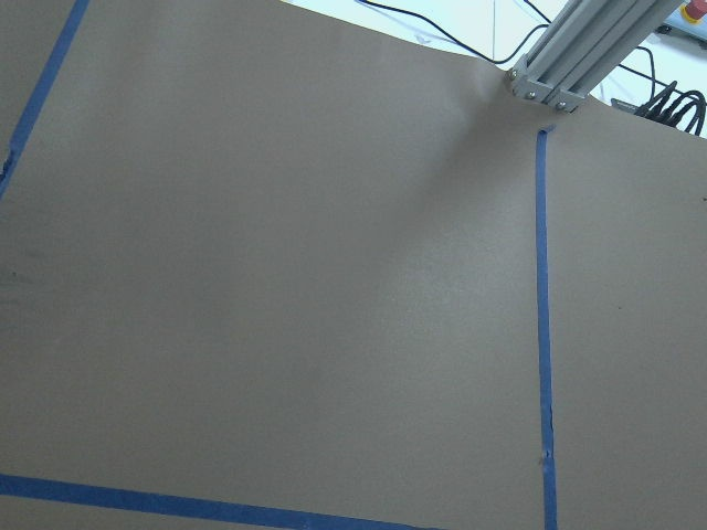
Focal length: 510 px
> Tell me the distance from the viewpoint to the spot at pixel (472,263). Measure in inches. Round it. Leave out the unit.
16
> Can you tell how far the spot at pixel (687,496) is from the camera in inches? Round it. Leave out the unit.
15
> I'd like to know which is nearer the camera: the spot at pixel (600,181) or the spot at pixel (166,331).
spot at pixel (166,331)
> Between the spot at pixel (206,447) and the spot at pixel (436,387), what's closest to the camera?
spot at pixel (206,447)
